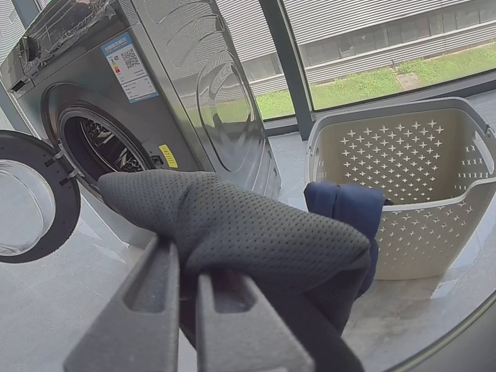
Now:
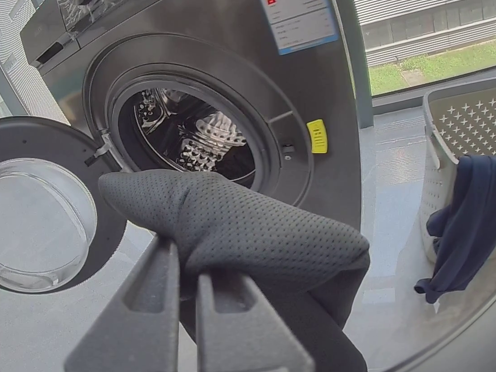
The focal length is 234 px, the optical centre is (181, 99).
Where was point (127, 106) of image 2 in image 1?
[69, 126]
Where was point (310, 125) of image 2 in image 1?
[161, 148]
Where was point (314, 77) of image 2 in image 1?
[153, 118]
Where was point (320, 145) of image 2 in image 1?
[172, 161]
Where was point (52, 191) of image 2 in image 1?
[20, 183]
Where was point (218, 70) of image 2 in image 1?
[106, 108]
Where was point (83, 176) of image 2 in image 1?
[45, 174]
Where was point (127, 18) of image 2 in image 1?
[54, 72]
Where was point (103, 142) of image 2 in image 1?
[59, 149]
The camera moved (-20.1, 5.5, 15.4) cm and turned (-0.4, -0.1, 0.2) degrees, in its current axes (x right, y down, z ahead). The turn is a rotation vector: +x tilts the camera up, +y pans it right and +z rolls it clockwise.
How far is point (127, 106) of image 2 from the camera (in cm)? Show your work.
Same point in image 1: (69, 126)
Lens distortion: too large to triangulate
Depth by eye ≈ 46.3 cm
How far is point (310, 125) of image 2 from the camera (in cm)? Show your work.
Same point in image 1: (161, 148)
Lens distortion: too large to triangulate
Depth by eye ≈ 27.6 cm
